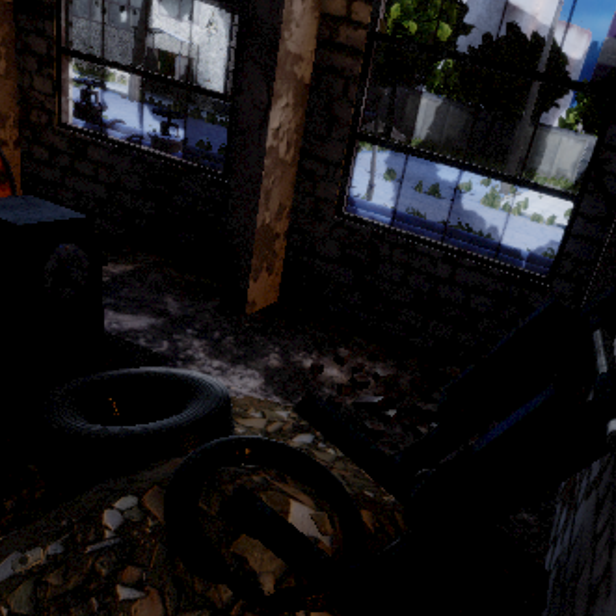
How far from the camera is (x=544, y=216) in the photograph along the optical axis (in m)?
25.7

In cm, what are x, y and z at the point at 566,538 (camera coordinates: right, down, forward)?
(168, 150, 349)

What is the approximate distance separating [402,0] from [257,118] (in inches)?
1190

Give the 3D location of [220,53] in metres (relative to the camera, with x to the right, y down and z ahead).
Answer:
(-4.21, -13.30, 35.20)

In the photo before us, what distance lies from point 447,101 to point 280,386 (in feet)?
149

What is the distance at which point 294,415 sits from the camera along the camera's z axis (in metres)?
5.77

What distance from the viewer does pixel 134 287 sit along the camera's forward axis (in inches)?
324

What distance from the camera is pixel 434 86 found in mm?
59026

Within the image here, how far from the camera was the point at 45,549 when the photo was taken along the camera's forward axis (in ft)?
11.0

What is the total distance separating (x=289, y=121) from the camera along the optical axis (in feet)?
24.7

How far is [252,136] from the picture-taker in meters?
7.30

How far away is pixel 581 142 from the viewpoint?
43.1 m

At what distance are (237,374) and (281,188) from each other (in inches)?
101

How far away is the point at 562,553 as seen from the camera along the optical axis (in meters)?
3.40

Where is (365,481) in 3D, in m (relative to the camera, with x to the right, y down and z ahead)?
(0.50, 1.45, 4.79)
